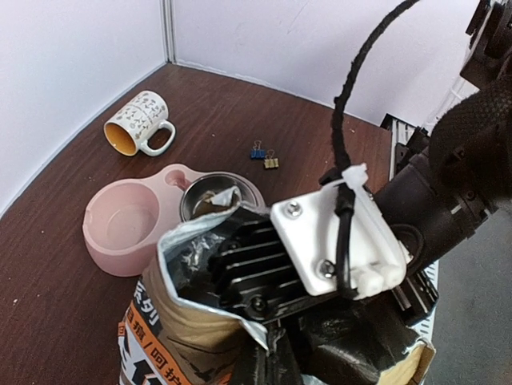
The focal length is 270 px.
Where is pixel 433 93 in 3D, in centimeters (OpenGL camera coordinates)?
(45.2, 28.5, -57.8)

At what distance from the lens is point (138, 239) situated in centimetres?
39.9

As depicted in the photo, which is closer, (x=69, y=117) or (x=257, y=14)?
(x=69, y=117)

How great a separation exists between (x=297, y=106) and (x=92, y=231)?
0.544 meters

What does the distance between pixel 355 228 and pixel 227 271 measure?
49 mm

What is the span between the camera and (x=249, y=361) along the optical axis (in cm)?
6.9

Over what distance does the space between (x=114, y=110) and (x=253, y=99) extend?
36.4cm

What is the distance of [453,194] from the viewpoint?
0.366 ft

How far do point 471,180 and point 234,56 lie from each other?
2.541ft

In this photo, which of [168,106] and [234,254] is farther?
[168,106]

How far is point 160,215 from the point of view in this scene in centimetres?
37.6

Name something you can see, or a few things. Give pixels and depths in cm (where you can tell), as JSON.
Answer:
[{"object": "pink double bowl", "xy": [120, 240], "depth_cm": 39.3}, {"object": "steel insert", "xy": [210, 196]}, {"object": "patterned mug", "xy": [141, 119], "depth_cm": 46.4}]

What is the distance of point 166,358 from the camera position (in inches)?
3.67

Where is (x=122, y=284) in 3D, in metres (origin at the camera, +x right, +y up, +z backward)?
(-0.212, -0.126, -0.357)

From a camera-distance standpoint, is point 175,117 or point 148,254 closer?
point 148,254

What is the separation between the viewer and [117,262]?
34.2cm

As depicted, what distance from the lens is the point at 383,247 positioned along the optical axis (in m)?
0.092

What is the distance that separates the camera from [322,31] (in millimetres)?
580
